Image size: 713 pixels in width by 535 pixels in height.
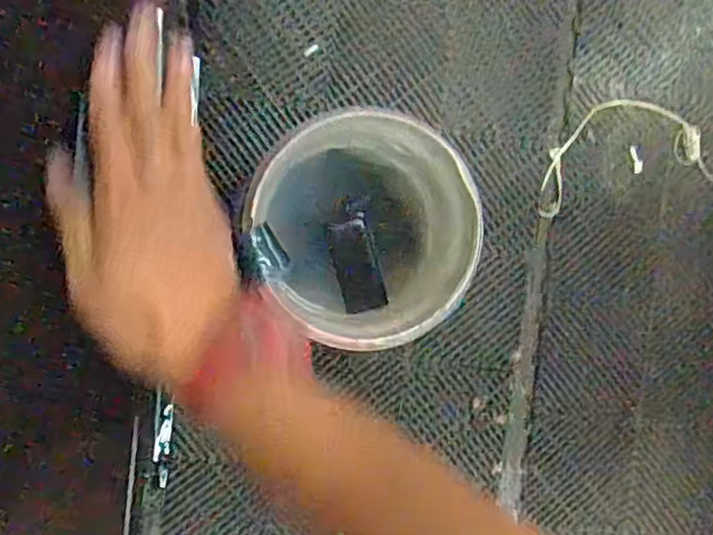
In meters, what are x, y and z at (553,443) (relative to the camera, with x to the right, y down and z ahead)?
(0.351, 0.313, 1.177)

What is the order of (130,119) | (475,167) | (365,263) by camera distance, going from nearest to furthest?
(130,119), (365,263), (475,167)

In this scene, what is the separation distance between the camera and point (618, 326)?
46.42 inches

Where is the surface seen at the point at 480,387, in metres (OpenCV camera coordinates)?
(0.220, 0.212, 1.166)

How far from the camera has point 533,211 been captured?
3.799ft

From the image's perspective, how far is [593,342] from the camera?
117.9 cm

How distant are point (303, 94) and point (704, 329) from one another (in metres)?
0.786

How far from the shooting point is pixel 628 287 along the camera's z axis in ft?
3.841

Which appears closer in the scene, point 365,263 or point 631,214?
point 365,263

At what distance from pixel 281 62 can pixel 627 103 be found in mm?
611

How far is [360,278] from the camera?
39.97 inches

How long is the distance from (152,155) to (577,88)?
0.962 m

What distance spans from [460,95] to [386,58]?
0.140 meters

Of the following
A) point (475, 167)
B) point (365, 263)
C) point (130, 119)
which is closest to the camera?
point (130, 119)

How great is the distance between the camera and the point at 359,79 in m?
1.102

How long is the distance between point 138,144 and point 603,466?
3.586ft

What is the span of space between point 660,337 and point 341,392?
569mm

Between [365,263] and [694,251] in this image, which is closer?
[365,263]

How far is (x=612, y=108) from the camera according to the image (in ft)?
3.825

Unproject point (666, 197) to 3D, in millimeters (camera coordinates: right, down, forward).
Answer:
(549, -123, 1166)

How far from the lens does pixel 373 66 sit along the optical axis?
1.105 metres

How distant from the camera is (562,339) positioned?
1.175 m
